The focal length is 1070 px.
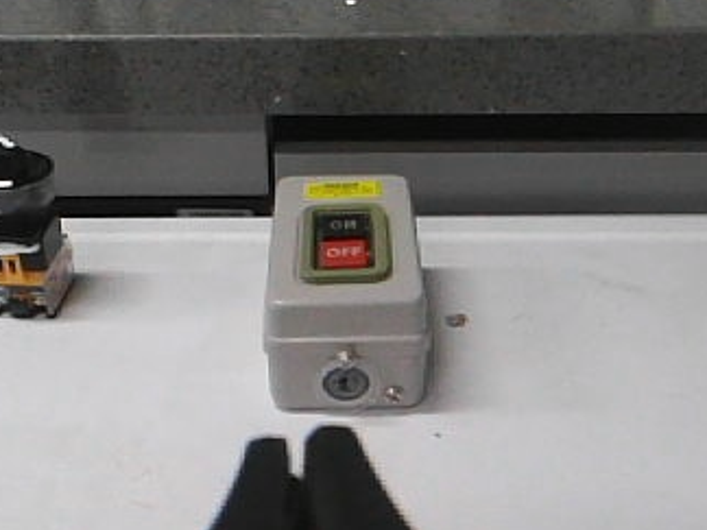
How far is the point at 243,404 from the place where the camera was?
0.407m

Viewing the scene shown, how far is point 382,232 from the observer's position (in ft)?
1.357

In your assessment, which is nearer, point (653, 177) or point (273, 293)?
point (273, 293)

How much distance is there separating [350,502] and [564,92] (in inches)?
16.37

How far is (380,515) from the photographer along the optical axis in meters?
0.093

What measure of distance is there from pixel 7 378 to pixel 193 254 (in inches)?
4.44

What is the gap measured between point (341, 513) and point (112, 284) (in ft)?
1.311

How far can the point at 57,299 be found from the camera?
1.497 ft

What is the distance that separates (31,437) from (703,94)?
12.68 inches

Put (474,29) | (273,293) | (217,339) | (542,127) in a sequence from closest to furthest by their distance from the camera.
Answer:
(273,293)
(217,339)
(474,29)
(542,127)

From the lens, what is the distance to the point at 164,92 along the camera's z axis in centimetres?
48.9

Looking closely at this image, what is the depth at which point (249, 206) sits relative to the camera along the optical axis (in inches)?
21.23

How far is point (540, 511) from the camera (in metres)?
0.358

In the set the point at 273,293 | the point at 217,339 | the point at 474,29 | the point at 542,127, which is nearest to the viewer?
the point at 273,293

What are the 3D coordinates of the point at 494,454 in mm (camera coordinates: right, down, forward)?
(49, 66, 382)

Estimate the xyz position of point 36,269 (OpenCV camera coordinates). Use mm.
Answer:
(-132, 2, 440)

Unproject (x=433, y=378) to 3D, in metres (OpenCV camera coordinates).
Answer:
(0.031, 0.044, 0.419)

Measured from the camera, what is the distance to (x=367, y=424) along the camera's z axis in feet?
1.297

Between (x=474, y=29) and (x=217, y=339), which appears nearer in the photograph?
(x=217, y=339)

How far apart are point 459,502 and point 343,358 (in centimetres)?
6.3

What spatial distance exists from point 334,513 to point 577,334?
36.3 centimetres

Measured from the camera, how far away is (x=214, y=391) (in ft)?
1.356

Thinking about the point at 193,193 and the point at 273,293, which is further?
the point at 193,193
